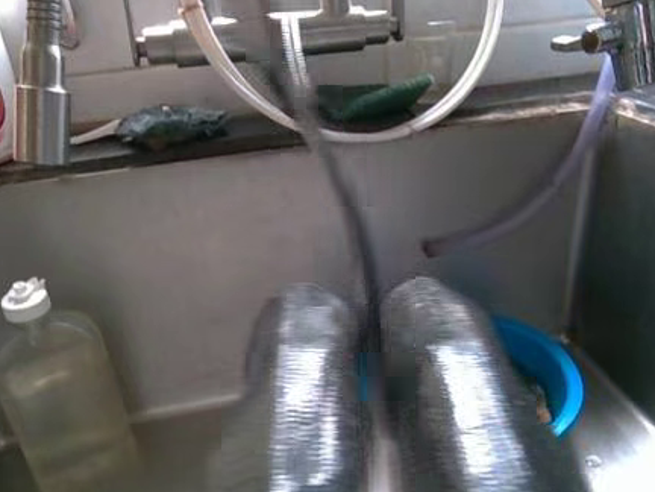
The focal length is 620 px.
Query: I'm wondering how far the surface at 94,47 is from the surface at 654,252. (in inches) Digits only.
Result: 16.6
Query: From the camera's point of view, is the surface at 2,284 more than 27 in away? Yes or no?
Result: no
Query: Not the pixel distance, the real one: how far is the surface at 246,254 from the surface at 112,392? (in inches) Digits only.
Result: 5.6
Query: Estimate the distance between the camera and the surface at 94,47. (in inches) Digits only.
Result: 17.1
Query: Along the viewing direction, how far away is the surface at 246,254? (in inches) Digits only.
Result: 18.0
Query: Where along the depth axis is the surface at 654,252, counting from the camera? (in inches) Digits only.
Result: 16.7
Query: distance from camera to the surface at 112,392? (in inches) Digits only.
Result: 17.1
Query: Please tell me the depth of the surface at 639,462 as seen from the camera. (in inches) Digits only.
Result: 16.2
